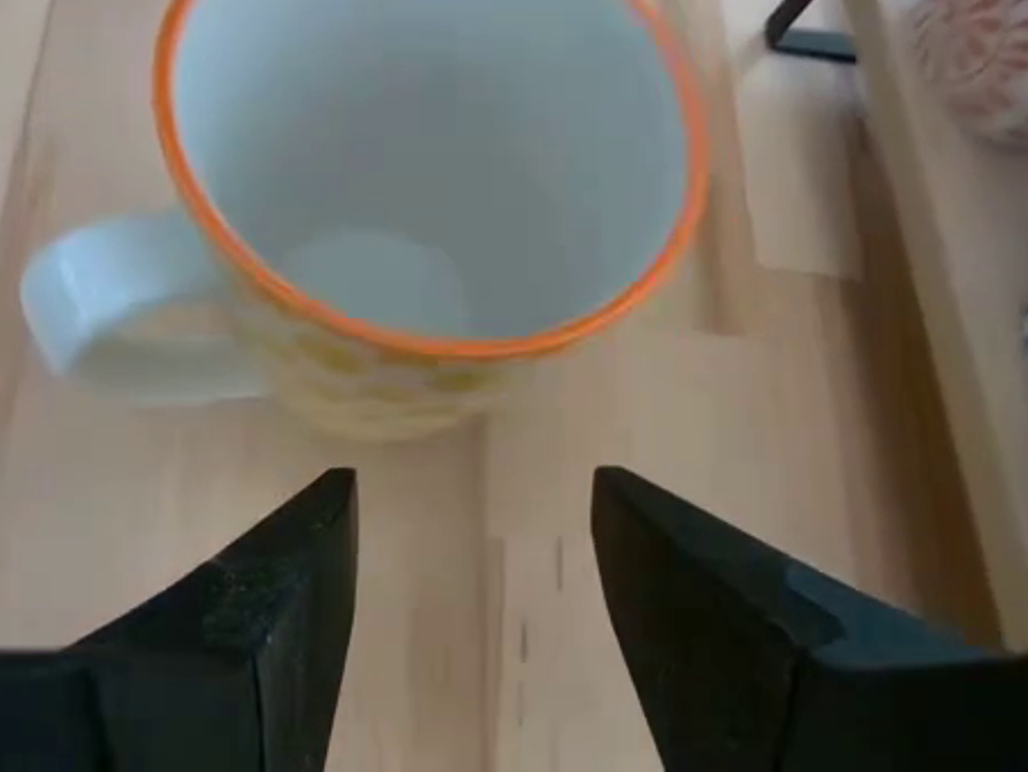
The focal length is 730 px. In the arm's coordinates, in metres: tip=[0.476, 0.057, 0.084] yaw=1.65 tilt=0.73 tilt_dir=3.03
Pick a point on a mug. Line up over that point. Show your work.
Mug: at (1026, 21)
Spot straight below the gripper: (401, 553)
Offset right in the image ≈ 0.146 m
Offset up in the image ≈ 0.126 m
Image right, in the arm's axes = (cos(yaw), sin(yaw)) = (cos(1.65), sin(1.65)) = (-0.079, 0.997)
Image up, in the arm's axes = (-sin(yaw), cos(yaw)) = (-0.997, -0.079)
Move = offset right × image right + offset up × image up = 0.146 × (-0.079, 0.997) + 0.126 × (-0.997, -0.079) = (-0.137, 0.136) m
Target = tip + move = (0.476, 0.057) + (-0.137, 0.136) = (0.339, 0.193) m
Distance to move = √((-0.137)² + 0.136²) = 0.193 m
Lined up already (within 0.02 m)? 0.193 ≥ 0.02, so no
